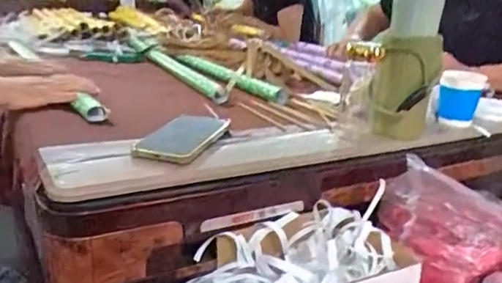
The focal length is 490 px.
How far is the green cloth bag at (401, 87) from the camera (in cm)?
72.6
